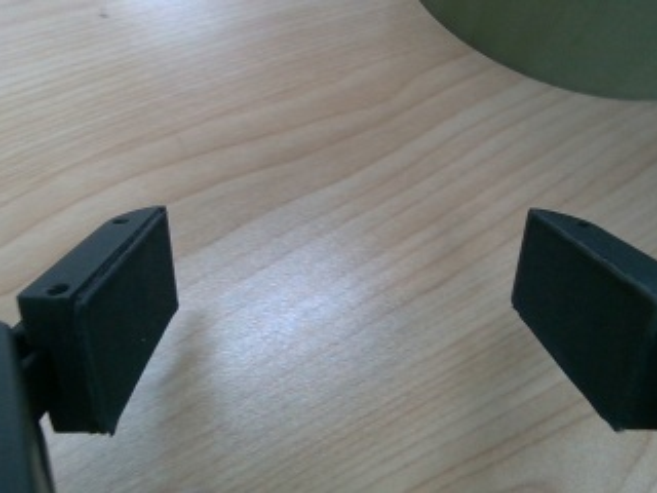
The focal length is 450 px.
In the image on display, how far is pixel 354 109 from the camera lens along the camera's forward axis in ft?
0.523

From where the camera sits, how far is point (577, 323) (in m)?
0.085

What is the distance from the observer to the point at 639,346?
0.071 m

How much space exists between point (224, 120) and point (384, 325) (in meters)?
0.087

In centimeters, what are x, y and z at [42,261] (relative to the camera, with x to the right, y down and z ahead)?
(-8.0, 0.4, 12.2)

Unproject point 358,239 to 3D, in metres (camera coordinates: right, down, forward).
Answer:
(0.009, -0.002, 0.136)

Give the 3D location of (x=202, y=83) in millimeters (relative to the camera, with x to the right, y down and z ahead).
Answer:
(-45, -58, 158)

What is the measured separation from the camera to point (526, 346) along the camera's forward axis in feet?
0.411

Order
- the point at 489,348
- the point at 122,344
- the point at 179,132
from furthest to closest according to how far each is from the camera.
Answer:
the point at 179,132
the point at 489,348
the point at 122,344

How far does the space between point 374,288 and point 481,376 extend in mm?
37

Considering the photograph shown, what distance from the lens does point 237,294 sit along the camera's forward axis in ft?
0.406

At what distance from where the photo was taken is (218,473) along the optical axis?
0.103 m

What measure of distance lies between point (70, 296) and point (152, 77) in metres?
0.118

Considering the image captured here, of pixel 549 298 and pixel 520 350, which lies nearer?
pixel 549 298

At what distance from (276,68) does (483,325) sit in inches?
4.55

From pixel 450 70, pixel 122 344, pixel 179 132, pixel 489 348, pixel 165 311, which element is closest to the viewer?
pixel 122 344

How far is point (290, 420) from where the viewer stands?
11.0 centimetres

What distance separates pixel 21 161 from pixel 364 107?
0.114m

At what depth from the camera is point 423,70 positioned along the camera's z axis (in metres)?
0.172

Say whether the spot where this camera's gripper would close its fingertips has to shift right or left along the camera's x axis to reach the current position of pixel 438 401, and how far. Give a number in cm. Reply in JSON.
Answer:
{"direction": "right", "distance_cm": 2.6}

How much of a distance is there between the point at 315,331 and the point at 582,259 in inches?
2.62

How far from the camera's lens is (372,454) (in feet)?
0.356

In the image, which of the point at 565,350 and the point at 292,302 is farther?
the point at 292,302

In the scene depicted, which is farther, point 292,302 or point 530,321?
point 292,302

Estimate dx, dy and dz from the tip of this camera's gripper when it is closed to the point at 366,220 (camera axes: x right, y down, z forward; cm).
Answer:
(0.9, -0.3, 3.1)

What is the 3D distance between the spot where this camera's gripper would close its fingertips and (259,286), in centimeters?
3.2

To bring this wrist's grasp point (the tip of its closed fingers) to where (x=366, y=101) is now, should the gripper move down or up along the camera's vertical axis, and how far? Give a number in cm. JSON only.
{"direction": "up", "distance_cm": 4.8}
